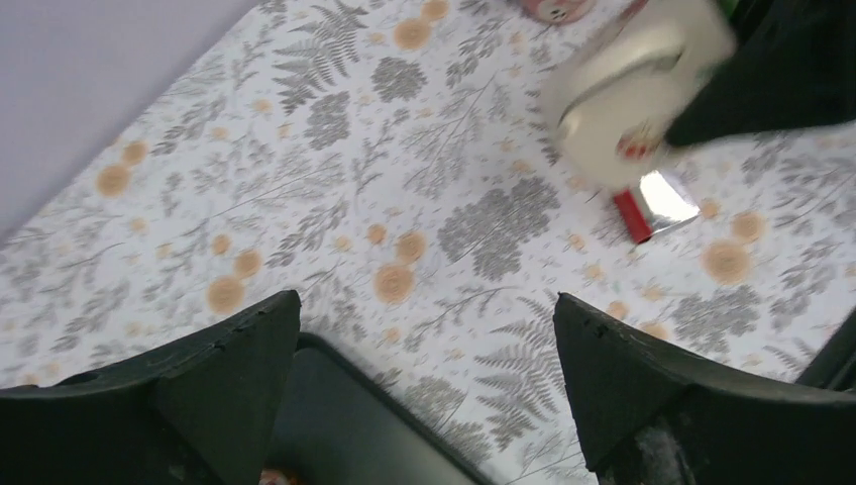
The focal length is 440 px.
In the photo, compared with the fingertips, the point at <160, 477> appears lower.
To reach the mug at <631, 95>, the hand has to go right.
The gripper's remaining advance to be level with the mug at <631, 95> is 13.8 cm.
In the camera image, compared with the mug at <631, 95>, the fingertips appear lower.
